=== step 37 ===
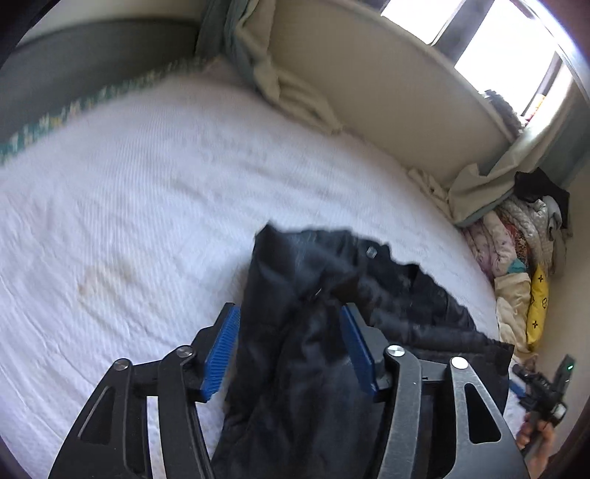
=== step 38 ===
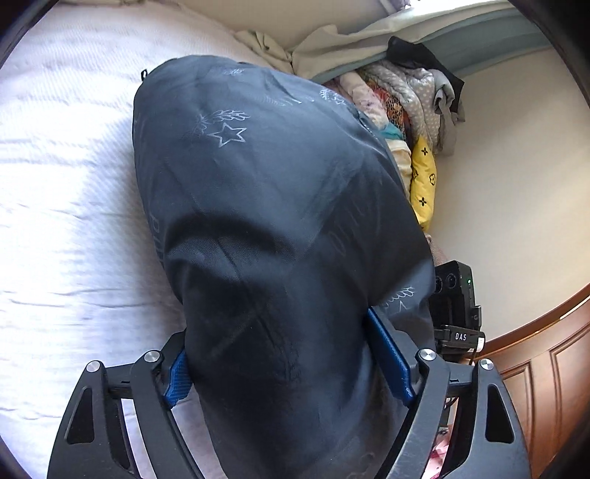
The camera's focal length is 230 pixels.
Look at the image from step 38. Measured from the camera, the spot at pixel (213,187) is 3.5 in away.
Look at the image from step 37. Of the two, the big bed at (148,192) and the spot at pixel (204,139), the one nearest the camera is the big bed at (148,192).
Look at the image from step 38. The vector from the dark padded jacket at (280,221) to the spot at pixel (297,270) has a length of 0.8 in.
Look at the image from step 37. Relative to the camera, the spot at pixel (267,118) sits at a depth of 21.7 in.
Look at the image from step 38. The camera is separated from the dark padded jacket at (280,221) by 3.5 in.
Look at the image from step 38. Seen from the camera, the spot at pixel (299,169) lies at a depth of 3.9 in.
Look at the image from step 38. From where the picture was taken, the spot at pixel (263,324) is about 3.2 in away.
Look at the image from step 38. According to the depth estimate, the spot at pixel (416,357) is 2.9 in from the camera.
